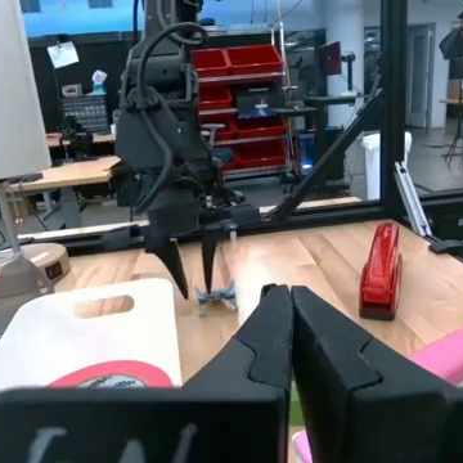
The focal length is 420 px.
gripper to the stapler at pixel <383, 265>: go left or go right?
right

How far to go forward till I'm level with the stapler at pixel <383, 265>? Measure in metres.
0.350

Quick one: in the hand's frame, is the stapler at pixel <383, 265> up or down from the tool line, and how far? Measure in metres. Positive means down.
0.144

